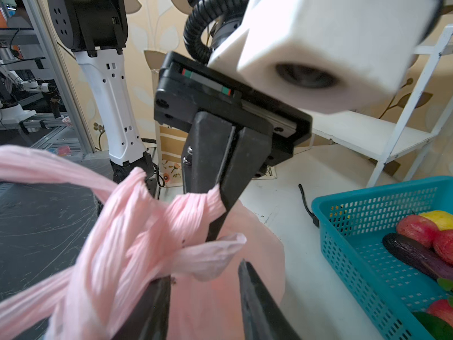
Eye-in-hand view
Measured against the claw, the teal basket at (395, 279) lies right.
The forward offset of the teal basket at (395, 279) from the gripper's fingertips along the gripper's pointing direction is 0.152 meters.
